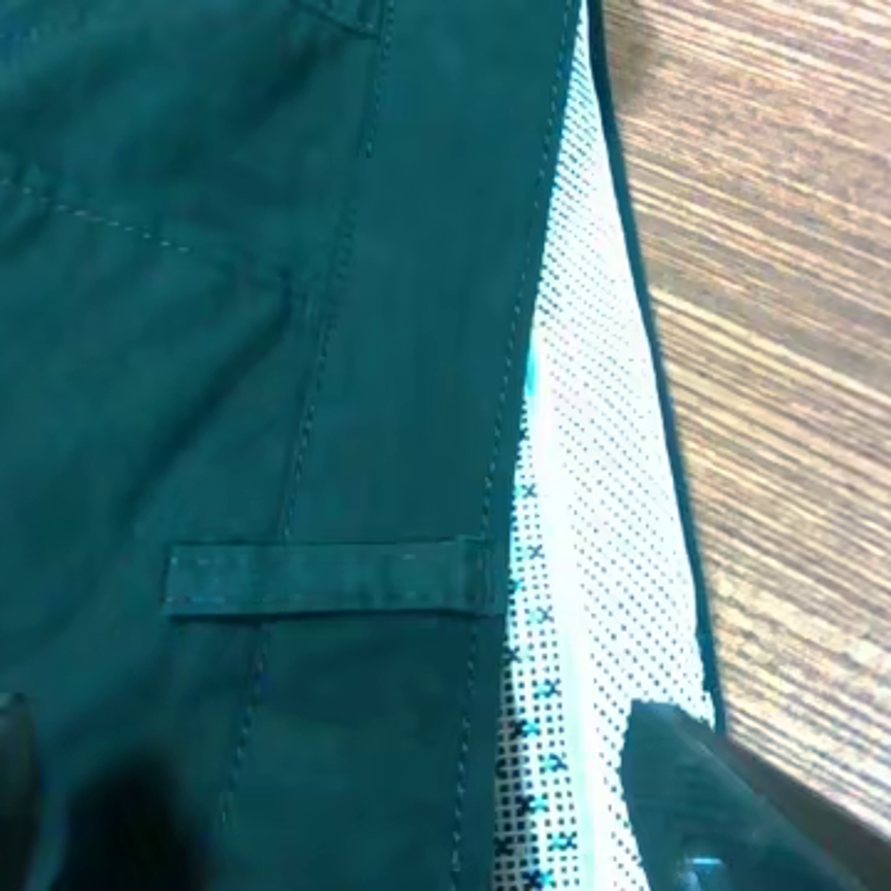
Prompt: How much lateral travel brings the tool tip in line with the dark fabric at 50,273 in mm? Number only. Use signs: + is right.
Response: -54

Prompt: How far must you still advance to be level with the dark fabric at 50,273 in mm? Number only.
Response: 71

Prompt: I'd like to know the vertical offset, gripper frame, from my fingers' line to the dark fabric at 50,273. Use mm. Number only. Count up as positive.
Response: 39

